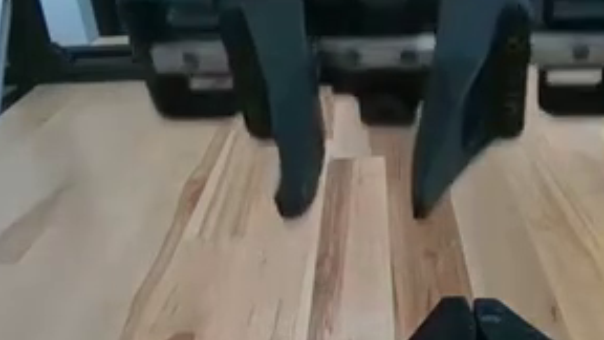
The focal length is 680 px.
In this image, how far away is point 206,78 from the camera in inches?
10.75

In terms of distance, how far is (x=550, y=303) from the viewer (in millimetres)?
350

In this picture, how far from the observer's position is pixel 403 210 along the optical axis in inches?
18.07

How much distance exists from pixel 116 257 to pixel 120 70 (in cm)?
38.7

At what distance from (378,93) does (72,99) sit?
53.7 centimetres

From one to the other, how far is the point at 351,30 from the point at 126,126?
437 millimetres

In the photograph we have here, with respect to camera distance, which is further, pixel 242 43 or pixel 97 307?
pixel 97 307

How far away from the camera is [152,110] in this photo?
686mm

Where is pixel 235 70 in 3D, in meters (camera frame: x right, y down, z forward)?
(-0.021, -0.034, 0.243)

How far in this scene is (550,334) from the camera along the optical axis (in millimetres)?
327

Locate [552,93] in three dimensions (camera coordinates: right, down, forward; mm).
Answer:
(94, -29, 249)

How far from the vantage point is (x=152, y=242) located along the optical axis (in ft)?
1.494

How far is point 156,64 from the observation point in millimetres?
268

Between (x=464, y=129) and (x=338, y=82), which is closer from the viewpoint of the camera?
(x=464, y=129)

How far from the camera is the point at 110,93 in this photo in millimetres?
746

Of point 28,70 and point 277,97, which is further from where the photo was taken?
point 28,70

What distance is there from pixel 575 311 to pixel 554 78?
0.152m

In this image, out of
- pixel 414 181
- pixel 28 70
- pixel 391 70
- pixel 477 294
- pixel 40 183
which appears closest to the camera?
pixel 414 181

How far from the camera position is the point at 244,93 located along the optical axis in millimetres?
247

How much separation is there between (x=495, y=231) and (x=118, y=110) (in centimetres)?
41.3

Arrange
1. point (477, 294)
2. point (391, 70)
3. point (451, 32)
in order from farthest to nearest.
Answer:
point (477, 294) > point (391, 70) > point (451, 32)

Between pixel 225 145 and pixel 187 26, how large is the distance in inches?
13.18

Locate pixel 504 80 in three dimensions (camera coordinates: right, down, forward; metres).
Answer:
(0.069, -0.030, 0.228)
